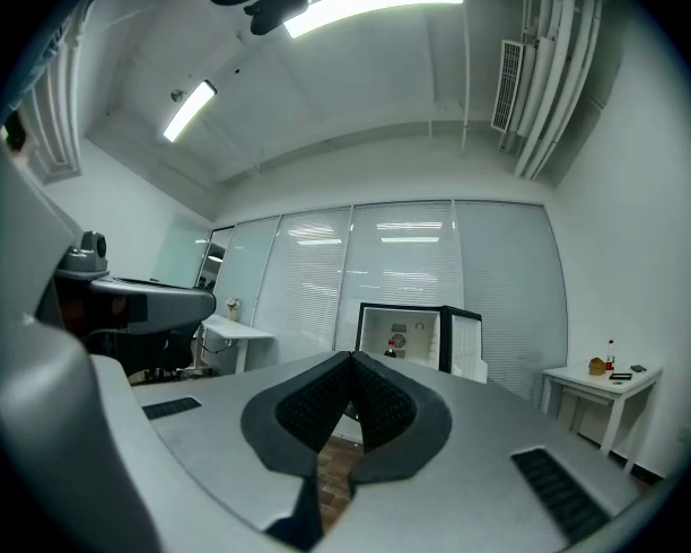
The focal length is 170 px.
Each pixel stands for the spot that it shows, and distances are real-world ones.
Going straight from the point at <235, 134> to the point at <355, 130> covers 196 cm.
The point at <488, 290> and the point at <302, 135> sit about 302 cm from each other.
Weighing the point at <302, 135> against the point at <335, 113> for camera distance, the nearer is the point at <335, 113>.
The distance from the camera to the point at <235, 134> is 196 cm.
